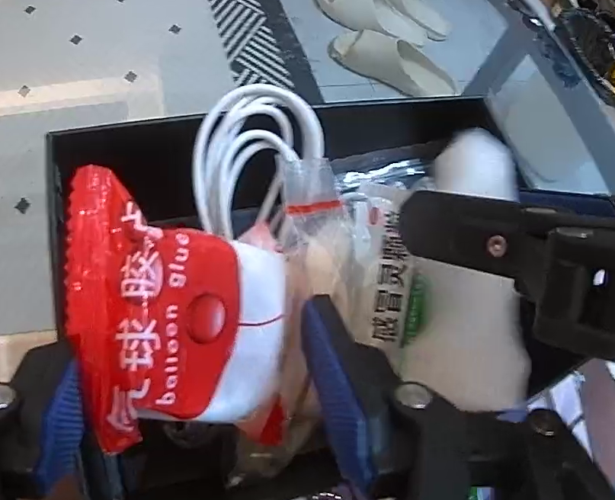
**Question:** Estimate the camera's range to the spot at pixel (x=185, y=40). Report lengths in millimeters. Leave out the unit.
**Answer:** 720

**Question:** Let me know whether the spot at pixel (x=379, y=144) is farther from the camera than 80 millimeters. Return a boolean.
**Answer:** true

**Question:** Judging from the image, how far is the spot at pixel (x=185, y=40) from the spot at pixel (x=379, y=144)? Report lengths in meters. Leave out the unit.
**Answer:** 0.653

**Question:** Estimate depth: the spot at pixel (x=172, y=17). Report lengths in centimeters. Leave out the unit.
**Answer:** 71.4

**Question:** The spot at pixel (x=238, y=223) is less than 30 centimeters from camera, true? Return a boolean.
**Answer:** true

